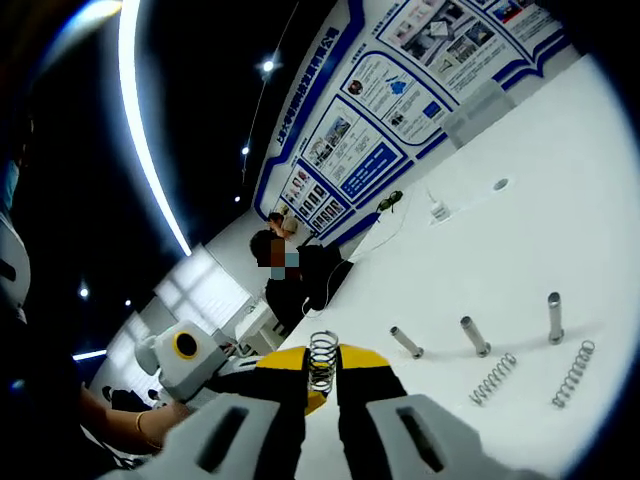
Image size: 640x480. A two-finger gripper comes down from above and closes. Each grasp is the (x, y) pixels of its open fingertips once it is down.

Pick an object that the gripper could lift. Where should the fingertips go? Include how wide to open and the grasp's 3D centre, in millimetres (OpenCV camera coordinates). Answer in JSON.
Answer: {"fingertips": [[462, 348], [489, 326]], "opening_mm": 33, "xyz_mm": [143, 85, 145]}

